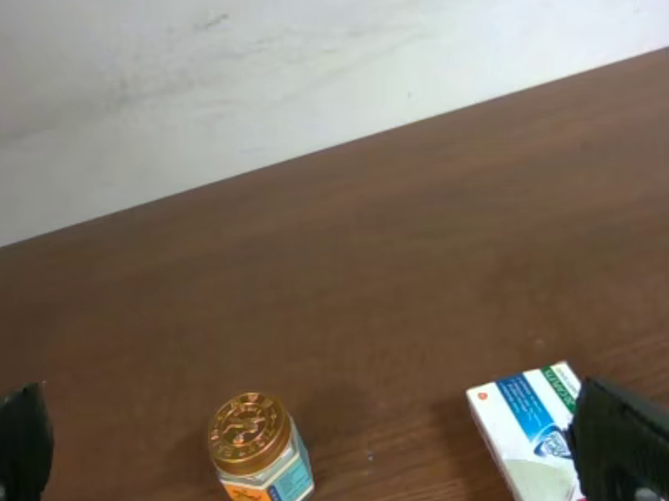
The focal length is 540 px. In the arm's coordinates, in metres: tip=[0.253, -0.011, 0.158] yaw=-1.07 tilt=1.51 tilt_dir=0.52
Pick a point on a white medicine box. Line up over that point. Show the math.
White medicine box: pixel (533, 426)
Spot straight below the gripper: below the image
Error right in the image: about 0.062 m
Error up in the image: about 0.094 m
Image right, in the arm's axes = (cos(yaw), sin(yaw)) = (cos(-1.07), sin(-1.07)) = (0.480, -0.877)
Image up, in the arm's axes = (-sin(yaw), cos(yaw)) = (0.877, 0.480)
Move = error right * image right + error up * image up = 0.062 * (0.480, -0.877) + 0.094 * (0.877, 0.480) = (0.112, -0.009) m
New position = tip + move = (0.253, -0.011) + (0.112, -0.009) = (0.365, -0.020) m
Length of the move = sqrt(0.112^2 + (-0.009)^2) = 0.112 m
Already lined up (within 0.02 m)? 0.112 >= 0.02, so no
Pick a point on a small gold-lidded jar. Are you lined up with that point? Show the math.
Small gold-lidded jar: pixel (257, 453)
Spot straight below the gripper: below the image
Error right in the image: about -0.058 m
Error up in the image: about 0.088 m
Image right, in the arm's axes = (cos(yaw), sin(yaw)) = (cos(-1.07), sin(-1.07)) = (0.480, -0.877)
Image up, in the arm's axes = (-sin(yaw), cos(yaw)) = (0.877, 0.480)
Move = error right * image right + error up * image up = -0.058 * (0.480, -0.877) + 0.088 * (0.877, 0.480) = (0.049, 0.093) m
New position = tip + move = (0.253, -0.011) + (0.049, 0.093) = (0.302, 0.082) m
Length of the move = sqrt(0.049^2 + 0.093^2) = 0.105 m
Lined up (within 0.02 m)? 0.105 >= 0.02, so no
